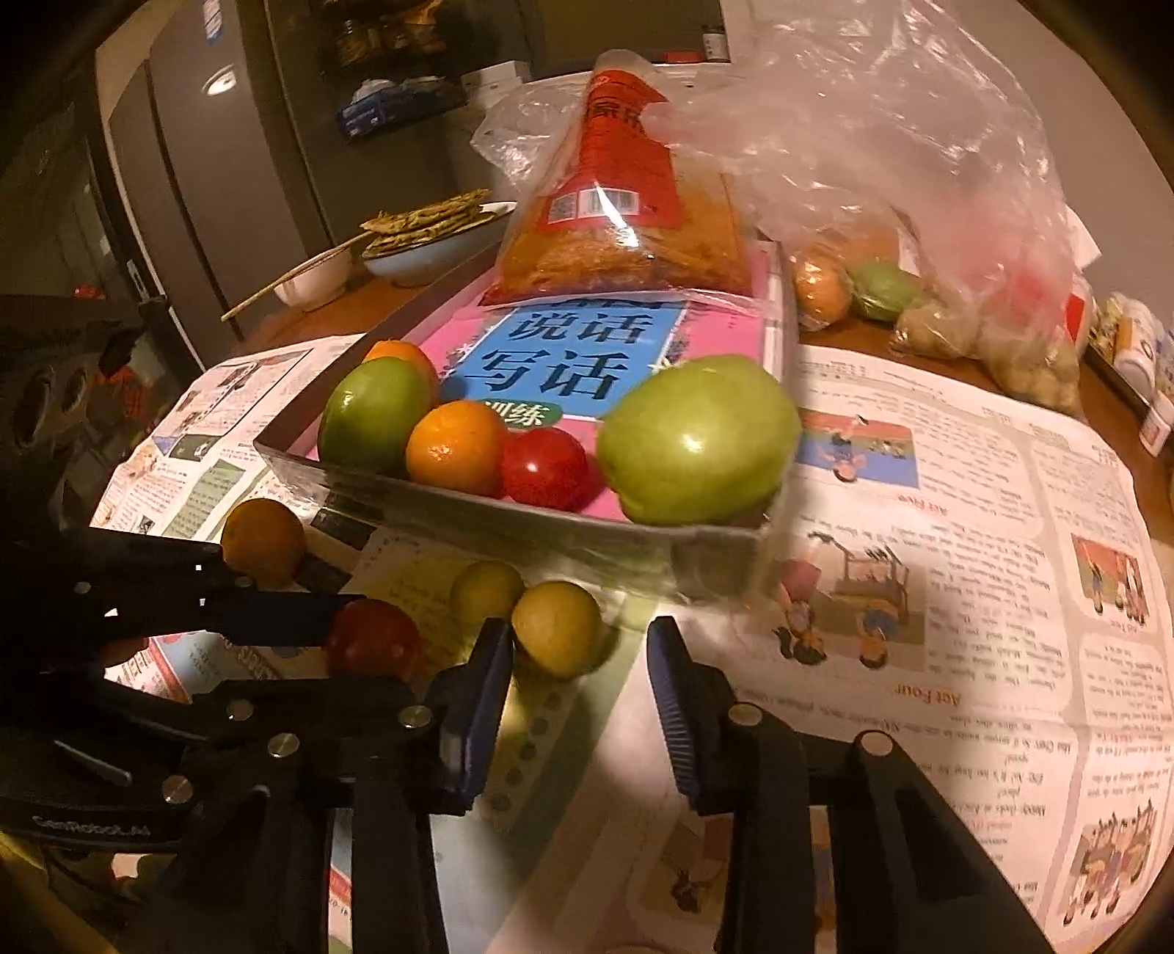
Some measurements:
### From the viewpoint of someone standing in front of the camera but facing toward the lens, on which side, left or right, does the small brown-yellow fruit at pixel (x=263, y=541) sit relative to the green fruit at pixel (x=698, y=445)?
right

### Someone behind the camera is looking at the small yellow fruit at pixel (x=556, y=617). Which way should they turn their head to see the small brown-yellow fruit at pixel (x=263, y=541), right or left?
left

